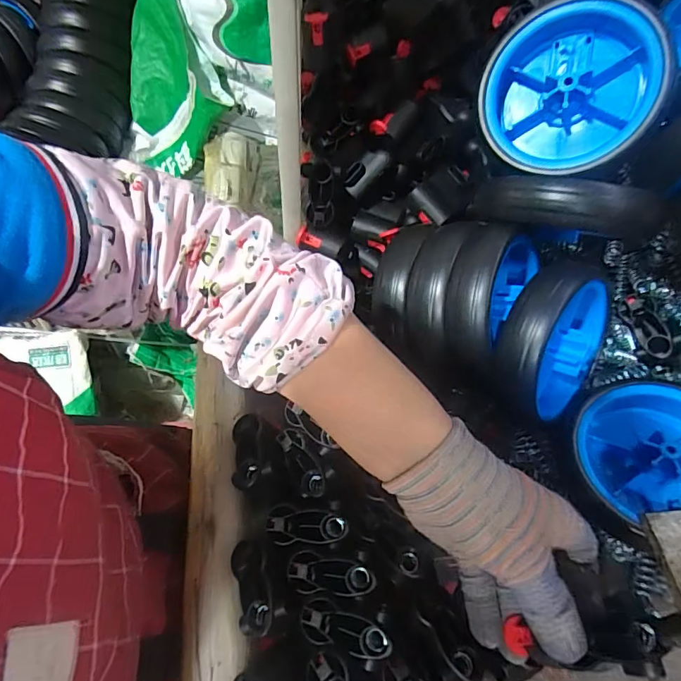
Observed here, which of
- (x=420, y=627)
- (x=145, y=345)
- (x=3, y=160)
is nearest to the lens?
(x=3, y=160)

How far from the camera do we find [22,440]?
9.22 inches

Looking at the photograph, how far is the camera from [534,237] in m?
0.380

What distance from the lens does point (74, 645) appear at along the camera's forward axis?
0.230 meters

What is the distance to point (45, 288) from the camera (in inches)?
8.98

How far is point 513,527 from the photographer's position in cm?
23.0

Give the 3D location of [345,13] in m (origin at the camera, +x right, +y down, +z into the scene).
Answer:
(0.003, -0.315, 0.459)

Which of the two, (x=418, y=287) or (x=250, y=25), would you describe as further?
(x=250, y=25)

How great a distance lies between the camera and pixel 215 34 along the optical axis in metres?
0.616

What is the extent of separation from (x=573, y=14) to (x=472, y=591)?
41.0 centimetres

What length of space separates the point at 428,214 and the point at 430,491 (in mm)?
298

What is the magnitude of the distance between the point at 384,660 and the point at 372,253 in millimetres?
373

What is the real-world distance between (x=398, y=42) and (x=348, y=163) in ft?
0.420

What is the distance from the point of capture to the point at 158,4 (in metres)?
0.656

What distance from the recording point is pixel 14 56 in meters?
0.664

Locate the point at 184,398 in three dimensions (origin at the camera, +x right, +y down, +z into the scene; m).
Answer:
(-0.333, 0.124, 0.976)

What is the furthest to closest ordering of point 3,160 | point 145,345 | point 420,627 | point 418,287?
point 145,345
point 418,287
point 420,627
point 3,160

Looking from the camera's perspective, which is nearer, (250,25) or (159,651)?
(159,651)

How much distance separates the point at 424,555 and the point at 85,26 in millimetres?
796

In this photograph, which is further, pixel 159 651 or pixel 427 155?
pixel 427 155

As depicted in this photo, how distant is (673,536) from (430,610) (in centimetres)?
17.4

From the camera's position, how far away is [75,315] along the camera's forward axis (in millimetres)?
258

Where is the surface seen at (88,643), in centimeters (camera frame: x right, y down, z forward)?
(-13.3, 15.9, 23.7)
